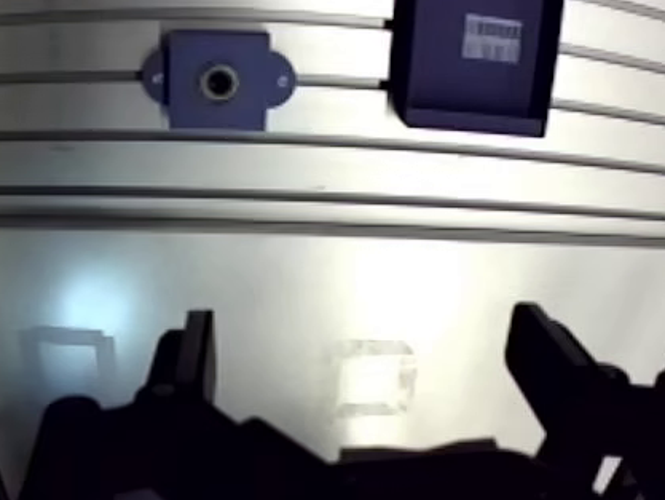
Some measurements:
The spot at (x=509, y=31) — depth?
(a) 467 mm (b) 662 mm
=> a
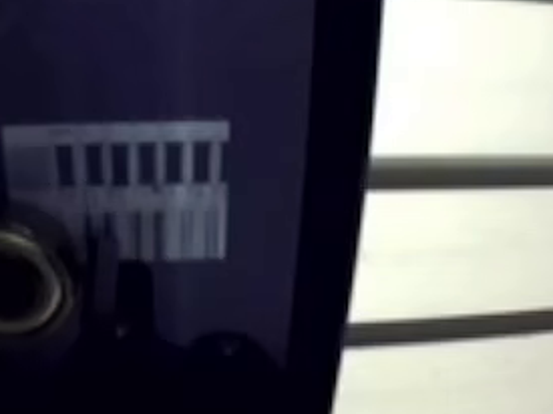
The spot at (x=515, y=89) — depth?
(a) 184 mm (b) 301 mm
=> a
